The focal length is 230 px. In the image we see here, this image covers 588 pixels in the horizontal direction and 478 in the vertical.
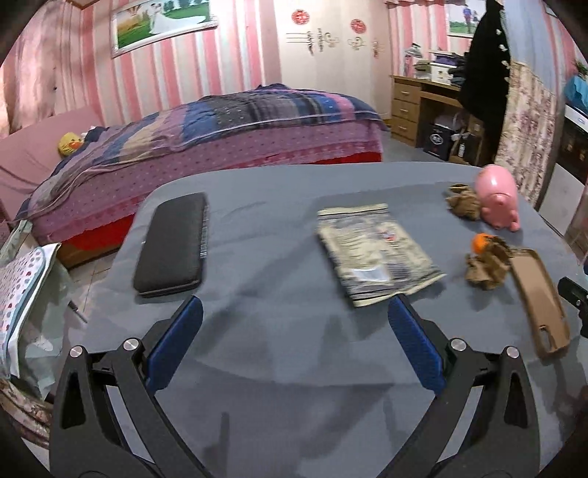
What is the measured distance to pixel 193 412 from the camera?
10.9cm

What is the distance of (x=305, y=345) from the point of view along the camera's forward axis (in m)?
0.151

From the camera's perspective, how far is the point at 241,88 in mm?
2382

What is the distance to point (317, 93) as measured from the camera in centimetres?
115.7

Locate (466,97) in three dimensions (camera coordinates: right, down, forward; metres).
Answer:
(1.328, -1.048, 1.123)

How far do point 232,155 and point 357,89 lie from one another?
88.06 inches

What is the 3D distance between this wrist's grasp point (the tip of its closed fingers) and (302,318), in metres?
0.049

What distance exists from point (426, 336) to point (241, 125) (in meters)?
1.005

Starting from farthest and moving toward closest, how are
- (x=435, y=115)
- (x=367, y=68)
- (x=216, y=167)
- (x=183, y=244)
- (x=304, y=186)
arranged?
(x=367, y=68)
(x=435, y=115)
(x=216, y=167)
(x=304, y=186)
(x=183, y=244)

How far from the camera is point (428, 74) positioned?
5.498ft

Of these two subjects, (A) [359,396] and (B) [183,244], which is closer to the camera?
(A) [359,396]

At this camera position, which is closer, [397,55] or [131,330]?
[131,330]

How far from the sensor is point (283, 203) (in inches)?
10.97

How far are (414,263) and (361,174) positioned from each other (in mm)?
182

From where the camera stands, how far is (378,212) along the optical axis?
25.3 cm

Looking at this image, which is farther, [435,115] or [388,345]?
[435,115]

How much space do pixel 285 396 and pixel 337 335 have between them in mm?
60

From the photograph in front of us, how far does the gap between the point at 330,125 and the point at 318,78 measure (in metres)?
1.606

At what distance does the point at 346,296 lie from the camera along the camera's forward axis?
7.11 inches

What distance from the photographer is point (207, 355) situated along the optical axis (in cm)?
14.4

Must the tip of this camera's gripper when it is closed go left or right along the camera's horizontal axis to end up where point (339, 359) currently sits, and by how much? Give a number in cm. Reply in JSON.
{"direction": "right", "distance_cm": 3.2}

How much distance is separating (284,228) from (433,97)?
2.212 metres

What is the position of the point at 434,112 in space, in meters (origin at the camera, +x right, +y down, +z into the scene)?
(1.441, -1.249, 1.755)

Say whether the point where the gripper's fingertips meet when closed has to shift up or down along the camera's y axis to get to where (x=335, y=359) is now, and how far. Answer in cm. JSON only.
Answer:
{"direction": "down", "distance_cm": 5.3}

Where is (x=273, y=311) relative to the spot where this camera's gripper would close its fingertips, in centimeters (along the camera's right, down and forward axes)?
(-1.6, 2.7, 4.4)

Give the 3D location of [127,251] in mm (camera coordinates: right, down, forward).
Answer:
(-217, 23, 239)

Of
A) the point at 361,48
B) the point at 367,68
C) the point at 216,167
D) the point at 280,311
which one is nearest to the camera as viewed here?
the point at 280,311
